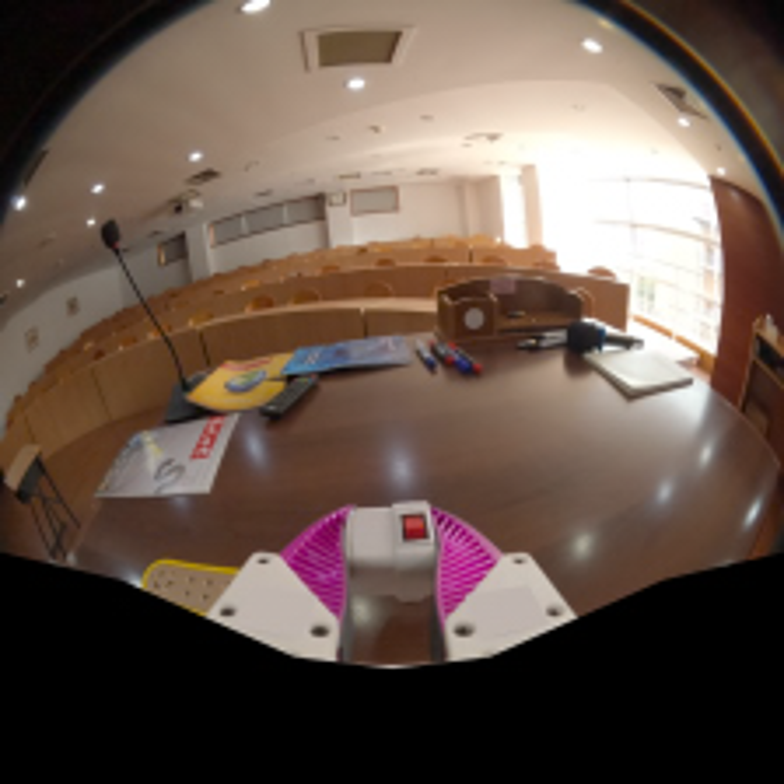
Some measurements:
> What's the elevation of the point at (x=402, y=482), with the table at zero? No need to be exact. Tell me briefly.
Its height is 0.00 m.
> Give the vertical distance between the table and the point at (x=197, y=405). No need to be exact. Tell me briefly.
It's 0.02 m up.
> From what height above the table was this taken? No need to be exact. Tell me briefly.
It's 0.25 m up.
